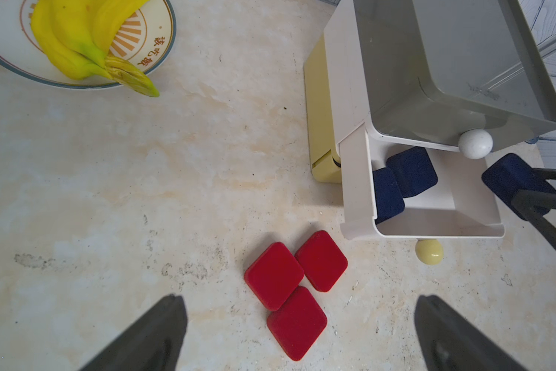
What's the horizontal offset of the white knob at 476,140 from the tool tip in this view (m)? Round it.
0.18m to the right.
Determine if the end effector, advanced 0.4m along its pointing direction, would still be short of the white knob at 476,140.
No.
